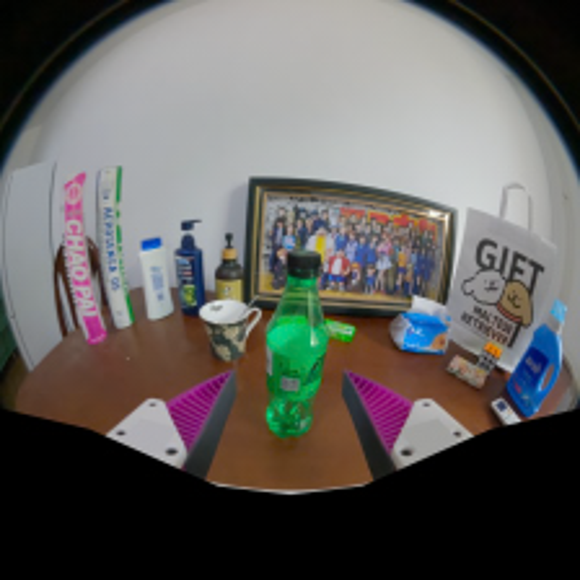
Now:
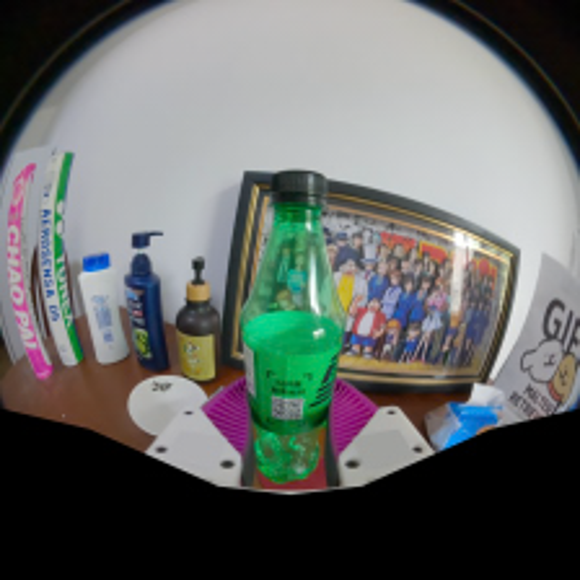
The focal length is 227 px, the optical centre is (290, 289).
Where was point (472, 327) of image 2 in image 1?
[419, 267]
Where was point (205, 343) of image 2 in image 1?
[236, 285]
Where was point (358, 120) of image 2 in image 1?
[322, 132]
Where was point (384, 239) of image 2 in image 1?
[343, 212]
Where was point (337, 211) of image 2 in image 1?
[310, 197]
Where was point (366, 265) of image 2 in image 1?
[332, 229]
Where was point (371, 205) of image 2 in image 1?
[332, 191]
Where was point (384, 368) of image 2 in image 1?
[355, 297]
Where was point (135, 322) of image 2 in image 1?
[185, 280]
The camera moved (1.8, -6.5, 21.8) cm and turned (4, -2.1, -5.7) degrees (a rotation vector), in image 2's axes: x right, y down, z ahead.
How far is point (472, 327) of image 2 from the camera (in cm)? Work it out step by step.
Match in image 1: (419, 267)
Lens distortion: too large to triangulate
Estimated depth ≈ 35.3 cm
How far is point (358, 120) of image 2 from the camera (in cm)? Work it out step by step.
Match in image 1: (322, 132)
Lens distortion: too large to triangulate
Estimated depth ≈ 33.8 cm
